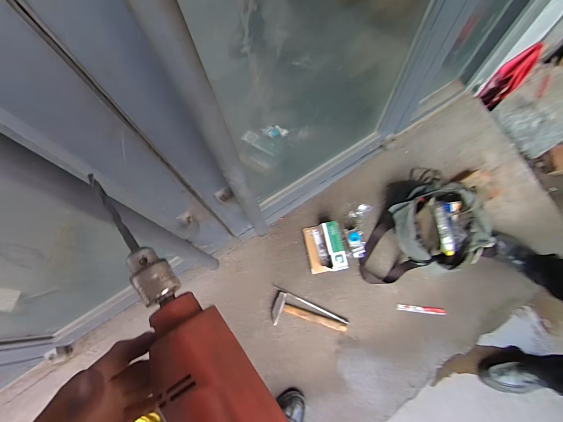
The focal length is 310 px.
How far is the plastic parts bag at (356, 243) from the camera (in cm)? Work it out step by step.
Opposite edges: (352, 228), (360, 258)
Actual size ≈ 9.3 cm
Apparent size = √((360 − 352)² + (258 − 228)²) = 31 px
Distance from the camera = focal length × actual size / apparent size = 310 × 9.3 / 31 = 93.0 cm
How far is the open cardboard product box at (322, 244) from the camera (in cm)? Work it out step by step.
Opposite edges: (321, 223), (331, 271)
Actual size ≈ 16.3 cm
Apparent size = √((331 − 321)² + (271 − 223)²) = 49 px
Distance from the camera = focal length × actual size / apparent size = 310 × 16.3 / 49 = 103.1 cm
